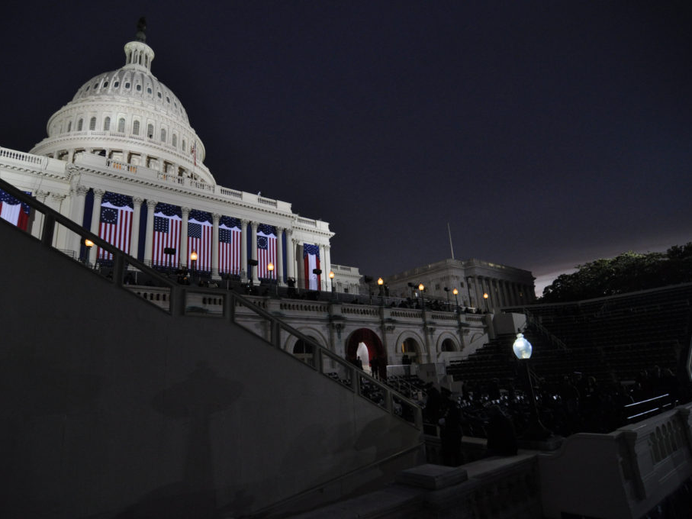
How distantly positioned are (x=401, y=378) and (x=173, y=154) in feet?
188

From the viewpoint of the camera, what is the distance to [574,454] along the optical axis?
6.43m

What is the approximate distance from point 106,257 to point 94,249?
3.32 m

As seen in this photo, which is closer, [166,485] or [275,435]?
[166,485]

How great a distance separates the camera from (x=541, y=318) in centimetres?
4081

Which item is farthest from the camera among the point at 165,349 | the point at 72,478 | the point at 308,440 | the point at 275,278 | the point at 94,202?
the point at 275,278

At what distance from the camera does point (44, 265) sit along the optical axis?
20.5 feet

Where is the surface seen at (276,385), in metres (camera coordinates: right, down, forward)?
(-1.44, 2.59, 8.07)

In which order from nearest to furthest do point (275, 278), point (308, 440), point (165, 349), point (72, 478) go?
point (72, 478) < point (165, 349) < point (308, 440) < point (275, 278)

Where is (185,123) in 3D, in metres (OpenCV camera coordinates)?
(-30.73, -25.91, 74.02)

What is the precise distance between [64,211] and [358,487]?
4782cm

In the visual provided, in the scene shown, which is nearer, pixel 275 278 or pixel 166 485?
pixel 166 485

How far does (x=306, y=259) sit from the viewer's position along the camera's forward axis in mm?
57977

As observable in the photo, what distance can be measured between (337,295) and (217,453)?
3011cm

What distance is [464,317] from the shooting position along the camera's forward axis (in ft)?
131

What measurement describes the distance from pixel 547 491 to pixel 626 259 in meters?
79.5

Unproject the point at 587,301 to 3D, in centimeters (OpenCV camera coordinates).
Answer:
(2761, 487, 4579)

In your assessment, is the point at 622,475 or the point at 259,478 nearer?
the point at 622,475

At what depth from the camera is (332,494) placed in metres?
8.28

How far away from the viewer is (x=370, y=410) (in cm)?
939

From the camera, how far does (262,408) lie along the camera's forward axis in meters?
7.76

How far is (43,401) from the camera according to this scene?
228 inches

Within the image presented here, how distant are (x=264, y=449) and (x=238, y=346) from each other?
202cm
